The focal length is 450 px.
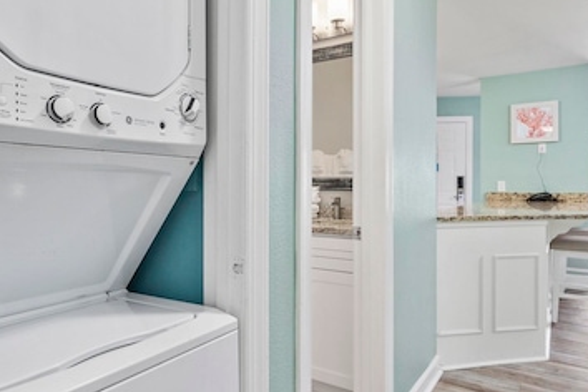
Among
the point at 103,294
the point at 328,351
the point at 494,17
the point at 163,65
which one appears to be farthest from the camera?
the point at 494,17

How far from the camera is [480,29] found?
13.7 ft

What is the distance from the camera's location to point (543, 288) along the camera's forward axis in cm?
306

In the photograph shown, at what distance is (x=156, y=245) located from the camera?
1.08 metres

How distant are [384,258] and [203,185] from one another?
3.90ft

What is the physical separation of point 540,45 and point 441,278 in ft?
10.0

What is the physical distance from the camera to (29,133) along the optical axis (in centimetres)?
61

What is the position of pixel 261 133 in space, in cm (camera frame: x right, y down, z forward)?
(-8, -14, 100)

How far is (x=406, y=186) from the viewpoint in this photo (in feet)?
7.63

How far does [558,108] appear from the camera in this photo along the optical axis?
5.46 m

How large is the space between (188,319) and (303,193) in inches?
19.2

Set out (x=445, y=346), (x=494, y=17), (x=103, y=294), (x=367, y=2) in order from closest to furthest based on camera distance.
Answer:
(x=103, y=294) < (x=367, y=2) < (x=445, y=346) < (x=494, y=17)

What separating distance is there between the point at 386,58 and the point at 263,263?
1356 mm

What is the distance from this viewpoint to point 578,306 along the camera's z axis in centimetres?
462

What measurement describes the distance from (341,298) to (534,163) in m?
4.25

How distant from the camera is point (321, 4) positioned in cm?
304

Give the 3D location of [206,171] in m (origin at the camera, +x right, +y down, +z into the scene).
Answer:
(-0.20, -0.05, 0.99)

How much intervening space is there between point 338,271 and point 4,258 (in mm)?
1851

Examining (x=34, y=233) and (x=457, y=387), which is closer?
(x=34, y=233)

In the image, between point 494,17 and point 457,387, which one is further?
point 494,17

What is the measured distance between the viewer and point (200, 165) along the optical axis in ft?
3.29

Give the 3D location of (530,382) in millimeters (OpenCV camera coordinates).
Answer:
(1344, 1075, 2777)

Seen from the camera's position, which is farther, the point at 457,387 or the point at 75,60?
the point at 457,387
